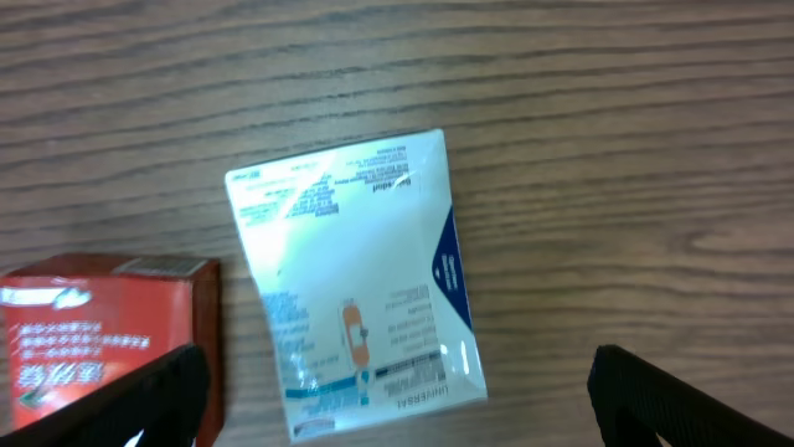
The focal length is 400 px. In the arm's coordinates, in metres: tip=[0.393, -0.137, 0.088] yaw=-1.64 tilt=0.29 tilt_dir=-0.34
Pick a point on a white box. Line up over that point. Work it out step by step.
White box: pixel (345, 217)
Spot straight below the gripper: (381, 292)
Gap right in the picture ~ -0.013 m
Gap up in the picture ~ 0.028 m
Picture right, in the arm's axes = (cos(yaw), sin(yaw)) = (cos(-1.64), sin(-1.64)) = (-0.069, -0.998)
Picture up, in the arm's axes = (-sin(yaw), cos(yaw)) = (0.998, -0.069)
Move = gap right * picture right + gap up * picture up = -0.013 * (-0.069, -0.998) + 0.028 * (0.998, -0.069) = (0.029, 0.011) m
New position = tip + move = (0.393, -0.137) + (0.029, 0.011) = (0.422, -0.126) m
Distance to move = sqrt(0.029**2 + 0.011**2) = 0.031 m
Already lined up (within 0.02 m)? 0.031 >= 0.02, so no
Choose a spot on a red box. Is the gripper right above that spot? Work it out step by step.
Red box: pixel (103, 309)
Spot straight below the gripper: (381, 292)
Gap right in the picture ~ -0.108 m
Gap up in the picture ~ -0.008 m
Picture right, in the arm's axes = (cos(yaw), sin(yaw)) = (cos(-1.64), sin(-1.64)) = (-0.069, -0.998)
Picture up, in the arm's axes = (-sin(yaw), cos(yaw)) = (0.998, -0.069)
Move = gap right * picture right + gap up * picture up = -0.108 * (-0.069, -0.998) + (-0.008) * (0.998, -0.069) = (-0.001, 0.108) m
New position = tip + move = (0.393, -0.137) + (-0.001, 0.108) = (0.392, -0.029) m
Distance to move = sqrt((-0.001)**2 + 0.108**2) = 0.108 m
Lined up (within 0.02 m)? 0.108 >= 0.02, so no
